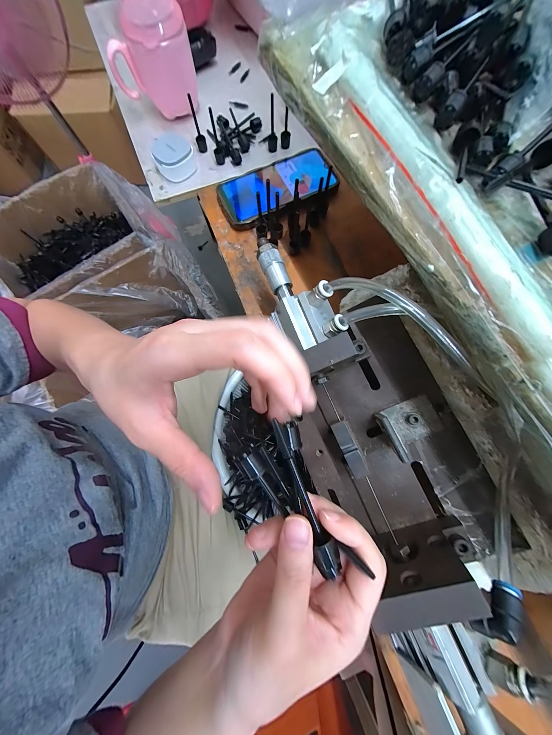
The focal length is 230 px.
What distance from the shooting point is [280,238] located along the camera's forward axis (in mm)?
317

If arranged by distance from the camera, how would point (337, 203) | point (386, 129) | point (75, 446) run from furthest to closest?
point (337, 203) → point (75, 446) → point (386, 129)

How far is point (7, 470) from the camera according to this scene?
16.2 cm

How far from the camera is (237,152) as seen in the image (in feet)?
1.128

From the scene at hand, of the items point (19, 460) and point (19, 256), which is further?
point (19, 256)

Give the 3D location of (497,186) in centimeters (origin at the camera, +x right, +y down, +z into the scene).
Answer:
(15.1, -12.4, 15.8)

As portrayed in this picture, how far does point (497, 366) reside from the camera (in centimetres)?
13.9

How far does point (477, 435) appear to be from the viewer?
21.6 centimetres

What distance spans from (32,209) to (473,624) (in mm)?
1213

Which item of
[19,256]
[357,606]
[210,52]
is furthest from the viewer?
[19,256]

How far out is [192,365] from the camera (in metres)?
0.110

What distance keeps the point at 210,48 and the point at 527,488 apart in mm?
746

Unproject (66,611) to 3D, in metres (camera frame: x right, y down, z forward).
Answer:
(-0.143, 0.166, 0.158)

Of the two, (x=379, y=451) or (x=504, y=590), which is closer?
(x=504, y=590)

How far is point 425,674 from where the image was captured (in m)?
0.156

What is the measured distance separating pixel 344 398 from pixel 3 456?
271mm

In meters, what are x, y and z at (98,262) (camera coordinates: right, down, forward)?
(-0.479, -0.283, 0.625)

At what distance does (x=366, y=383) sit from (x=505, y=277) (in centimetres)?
12.8

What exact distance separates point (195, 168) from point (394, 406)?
1.399 ft

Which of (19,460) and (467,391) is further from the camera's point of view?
(467,391)

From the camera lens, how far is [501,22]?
152 mm

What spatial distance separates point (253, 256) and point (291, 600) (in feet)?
1.109

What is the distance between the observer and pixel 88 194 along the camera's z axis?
72.6 centimetres
